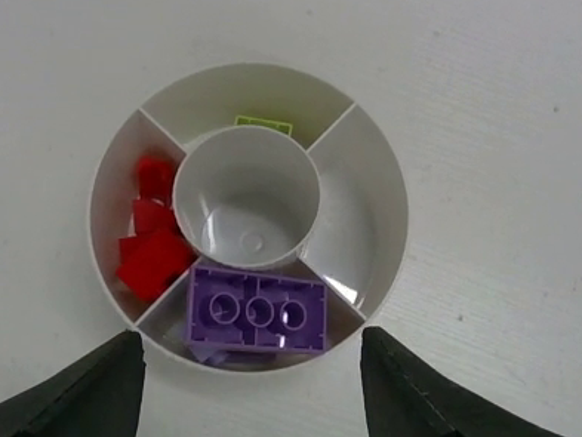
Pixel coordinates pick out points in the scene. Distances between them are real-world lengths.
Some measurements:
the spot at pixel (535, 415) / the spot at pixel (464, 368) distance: 5.0 cm
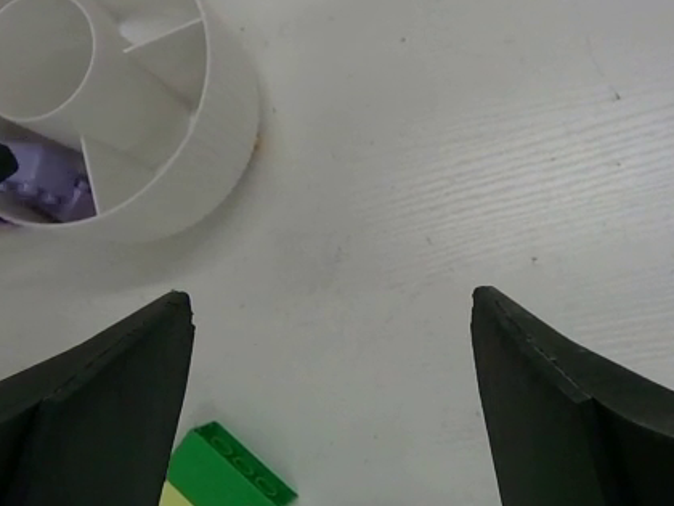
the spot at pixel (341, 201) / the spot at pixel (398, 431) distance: 13.0 cm
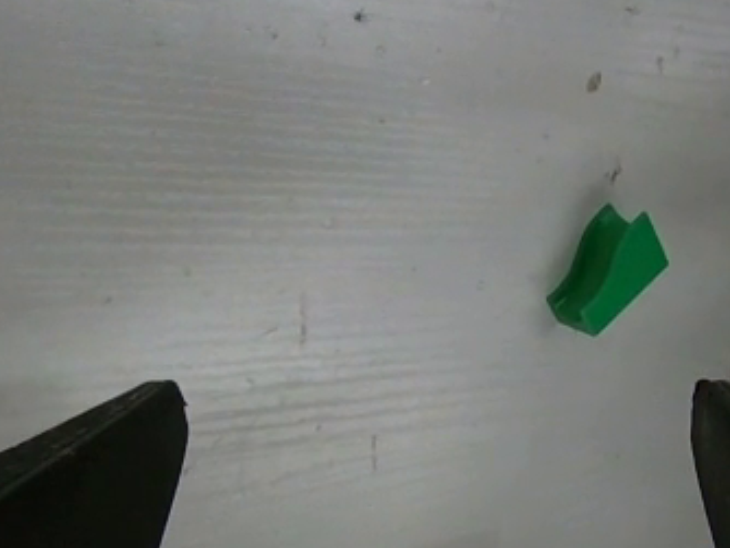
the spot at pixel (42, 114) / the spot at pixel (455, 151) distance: 9.3 cm
